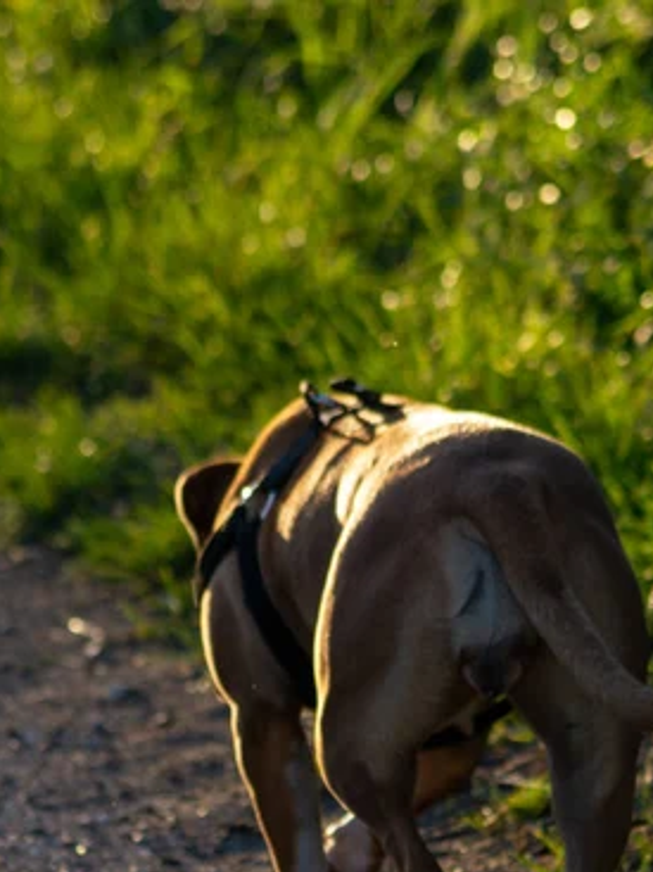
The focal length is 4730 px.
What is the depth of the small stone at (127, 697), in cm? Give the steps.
Endpoints: (105, 698), (148, 697)
Real size ≈ 12.2 cm
Size in the image = sqrt((148 - 105)^2 + (698 - 697)^2) = 43 px
Depth = focal length * real size / size in the image = 4730 * 12.2 / 43 = 1342.0 cm
